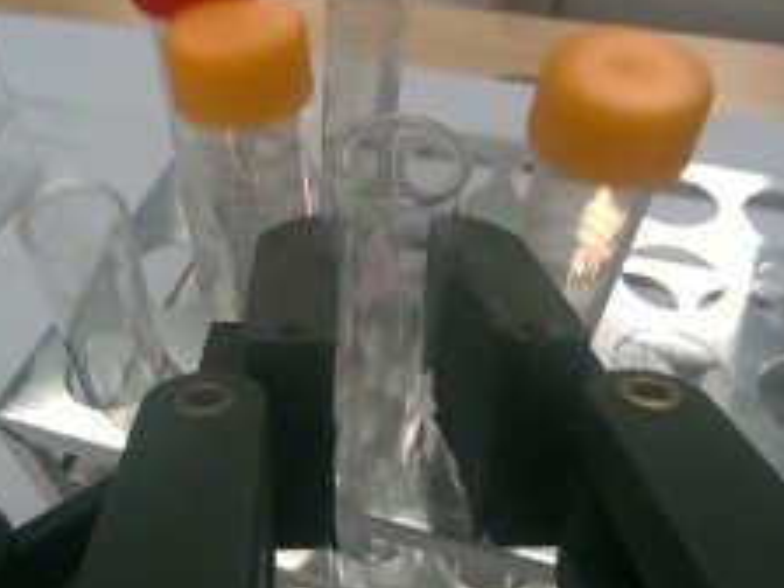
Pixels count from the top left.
true width of the orange cap at x=624, y=89: 2 centimetres
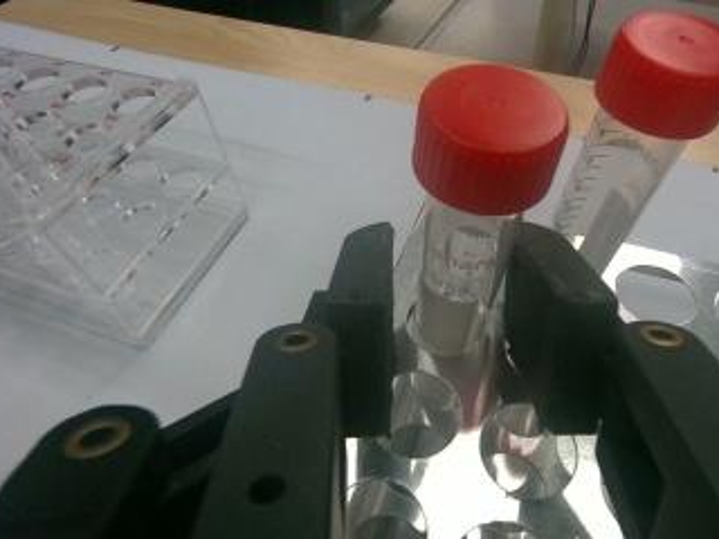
true width of the red cap at x=493, y=115: 2 centimetres
